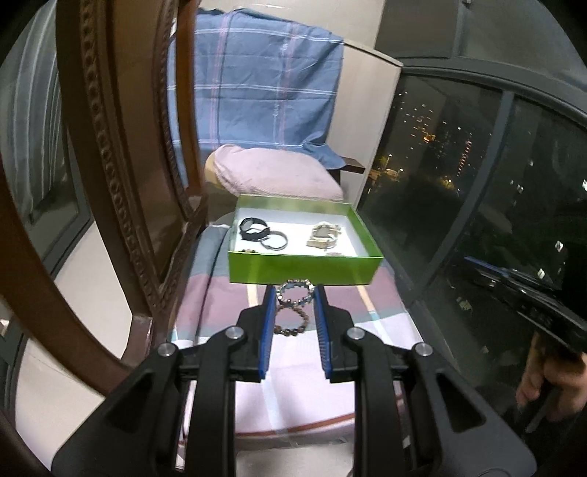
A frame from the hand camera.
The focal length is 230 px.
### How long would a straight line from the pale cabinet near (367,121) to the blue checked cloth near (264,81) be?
0.622 meters.

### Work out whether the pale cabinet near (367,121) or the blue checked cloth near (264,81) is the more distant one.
The pale cabinet.

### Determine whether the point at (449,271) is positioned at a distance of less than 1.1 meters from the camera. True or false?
True.

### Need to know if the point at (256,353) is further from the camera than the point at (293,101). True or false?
False.

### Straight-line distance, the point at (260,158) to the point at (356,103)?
0.765 meters.

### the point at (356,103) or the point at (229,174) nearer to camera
The point at (229,174).

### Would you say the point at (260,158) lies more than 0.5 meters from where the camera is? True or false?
True.

